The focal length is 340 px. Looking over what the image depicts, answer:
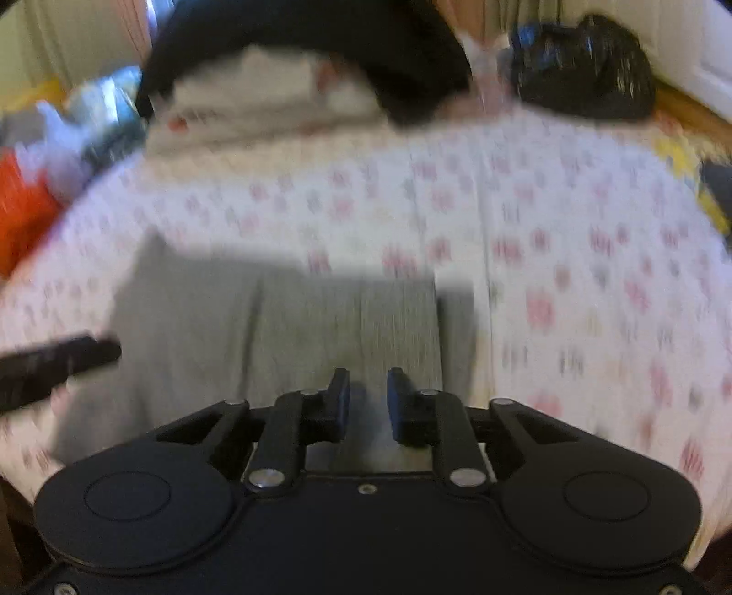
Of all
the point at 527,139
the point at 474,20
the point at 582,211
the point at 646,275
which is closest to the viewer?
the point at 646,275

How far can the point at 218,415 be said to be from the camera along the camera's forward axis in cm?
8.2

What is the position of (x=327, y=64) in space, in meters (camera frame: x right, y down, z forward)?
(-0.067, -0.376, 0.439)

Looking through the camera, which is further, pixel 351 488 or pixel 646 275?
pixel 646 275

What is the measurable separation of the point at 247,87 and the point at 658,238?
0.642 meters

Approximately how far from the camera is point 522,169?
1.292ft

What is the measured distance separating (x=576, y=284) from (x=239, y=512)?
307 millimetres

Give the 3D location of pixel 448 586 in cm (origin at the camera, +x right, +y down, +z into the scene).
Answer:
(1.1, 3.8, 3.3)

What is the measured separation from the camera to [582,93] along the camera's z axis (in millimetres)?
450

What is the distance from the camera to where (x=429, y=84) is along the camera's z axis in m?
0.469

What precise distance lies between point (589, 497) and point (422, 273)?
0.262 meters

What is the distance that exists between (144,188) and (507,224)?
2.161 feet

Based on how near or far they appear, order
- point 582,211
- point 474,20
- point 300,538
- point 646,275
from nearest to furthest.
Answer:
point 300,538
point 646,275
point 582,211
point 474,20

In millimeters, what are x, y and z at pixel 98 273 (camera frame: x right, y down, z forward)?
(-409, -44, 391)

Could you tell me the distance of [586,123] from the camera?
48.4cm

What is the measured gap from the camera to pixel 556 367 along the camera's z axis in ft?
0.726

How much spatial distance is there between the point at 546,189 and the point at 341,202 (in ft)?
0.824

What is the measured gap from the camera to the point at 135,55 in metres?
0.873

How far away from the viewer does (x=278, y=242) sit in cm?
35.7

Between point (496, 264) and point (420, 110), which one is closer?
point (496, 264)

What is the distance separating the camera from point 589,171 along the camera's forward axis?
38.2 cm

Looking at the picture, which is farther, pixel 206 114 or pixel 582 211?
pixel 206 114

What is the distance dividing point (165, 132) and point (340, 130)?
1.346ft
